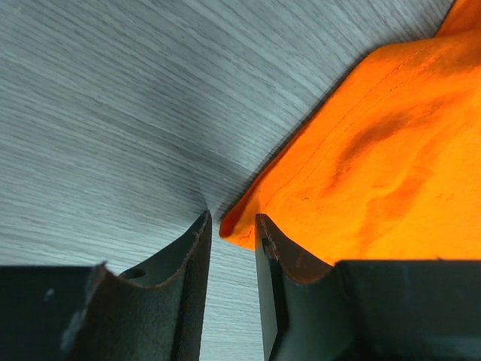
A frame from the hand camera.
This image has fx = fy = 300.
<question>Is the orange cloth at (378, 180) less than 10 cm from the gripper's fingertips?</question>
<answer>Yes</answer>
